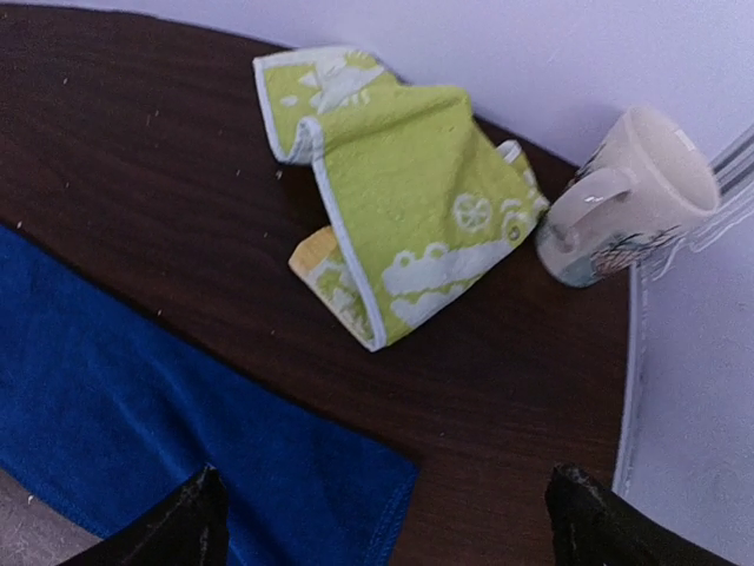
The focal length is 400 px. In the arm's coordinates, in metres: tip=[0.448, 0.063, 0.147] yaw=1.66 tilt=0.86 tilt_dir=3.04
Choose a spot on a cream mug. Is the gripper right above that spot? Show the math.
Cream mug: pixel (624, 201)
Spot straight below the gripper: (339, 469)
Gap right in the image ≈ 0.160 m
Gap up in the image ≈ 0.142 m
Image right, in the arm's axes = (cos(yaw), sin(yaw)) = (cos(1.66), sin(1.66)) = (-0.089, 0.996)
Image up, in the arm's axes = (-sin(yaw), cos(yaw)) = (-0.996, -0.089)
Move = gap right × image right + gap up × image up = 0.160 × (-0.089, 0.996) + 0.142 × (-0.996, -0.089) = (-0.156, 0.147) m
New position = tip + move = (0.448, 0.063) + (-0.156, 0.147) = (0.292, 0.210) m
Length of the move = √((-0.156)² + 0.147²) = 0.214 m
Lined up (within 0.02 m)? 0.214 ≥ 0.02, so no
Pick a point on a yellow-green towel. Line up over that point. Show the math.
Yellow-green towel: pixel (401, 201)
Spot straight below the gripper: (339, 469)
Gap right in the image ≈ 0.034 m
Gap up in the image ≈ 0.168 m
Image right, in the arm's axes = (cos(yaw), sin(yaw)) = (cos(1.66), sin(1.66)) = (-0.089, 0.996)
Image up, in the arm's axes = (-sin(yaw), cos(yaw)) = (-0.996, -0.089)
Move = gap right × image right + gap up × image up = 0.034 × (-0.089, 0.996) + 0.168 × (-0.996, -0.089) = (-0.170, 0.019) m
New position = tip + move = (0.448, 0.063) + (-0.170, 0.019) = (0.278, 0.082) m
Length of the move = √((-0.170)² + 0.019²) = 0.171 m
Lined up before the move (within 0.02 m)? 0.171 ≥ 0.02, so no
